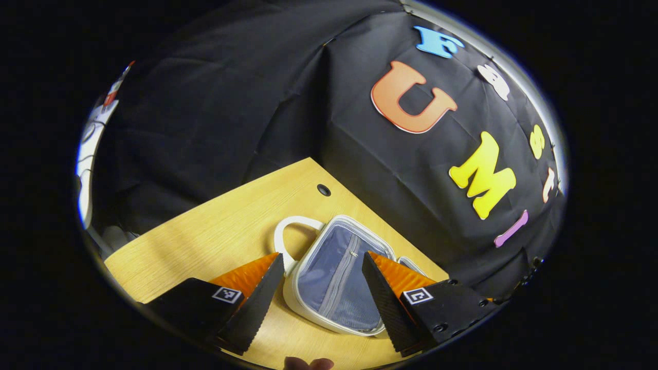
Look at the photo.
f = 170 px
The 3D distance between pixel column 431, row 156 and pixel column 403, row 73 comes to 14 inches.
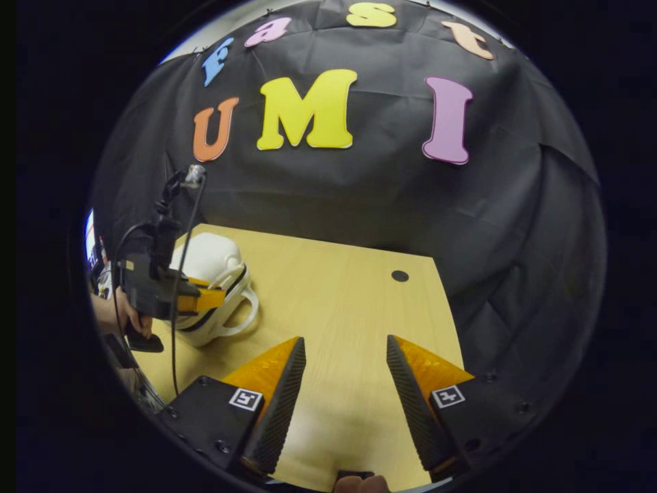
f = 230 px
The 3D distance between pixel column 437, row 242 and pixel column 314, row 194 comes to 18 inches.
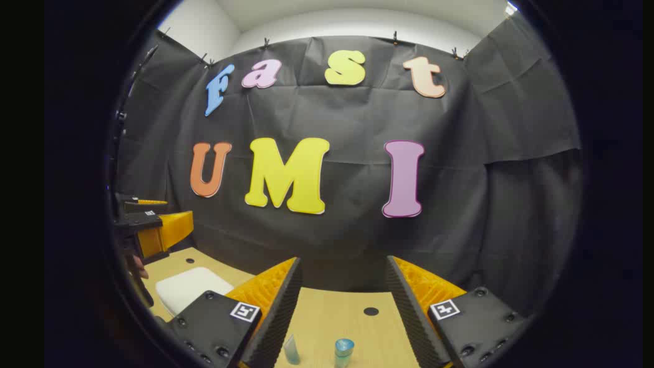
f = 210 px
The 3D distance between pixel column 257, row 238 and pixel column 346, row 270 comes to 16 inches.
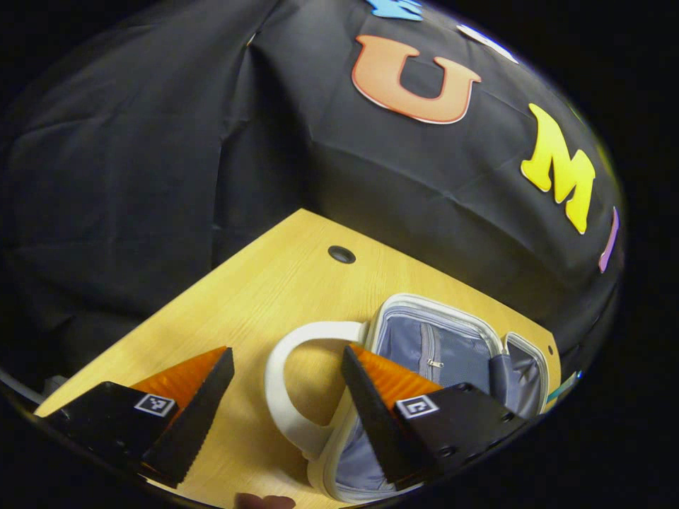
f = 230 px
The 3D distance between pixel column 378, row 384 and pixel column 185, row 311 comes to 7 inches.
